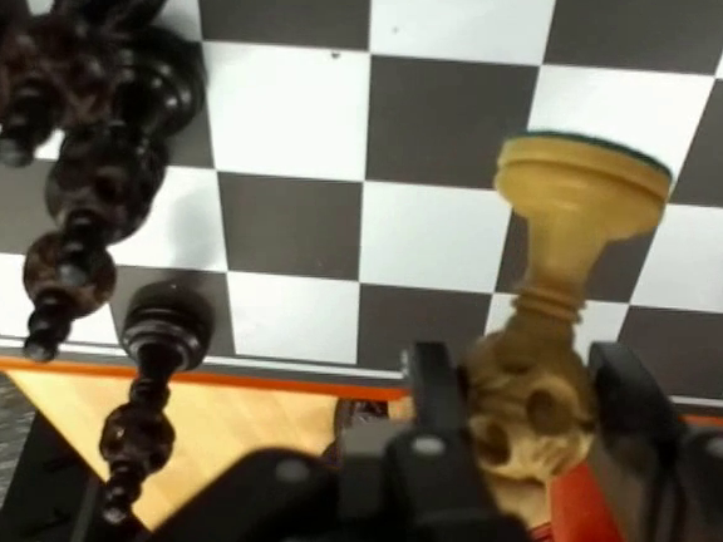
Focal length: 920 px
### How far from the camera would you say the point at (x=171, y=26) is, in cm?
21.1 cm

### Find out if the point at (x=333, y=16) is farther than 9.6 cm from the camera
Yes

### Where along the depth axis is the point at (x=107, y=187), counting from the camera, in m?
0.185 m

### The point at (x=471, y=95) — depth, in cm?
21.9 cm

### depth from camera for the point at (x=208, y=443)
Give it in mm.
377 mm

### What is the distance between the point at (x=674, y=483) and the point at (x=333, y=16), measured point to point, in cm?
12.6 cm

